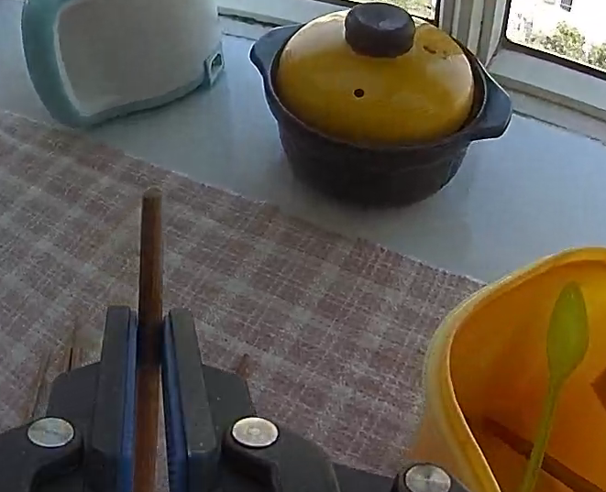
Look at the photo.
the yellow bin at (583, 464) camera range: 26.4 centimetres
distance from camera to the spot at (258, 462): 8.0 centimetres
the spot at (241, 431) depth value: 8.5 centimetres
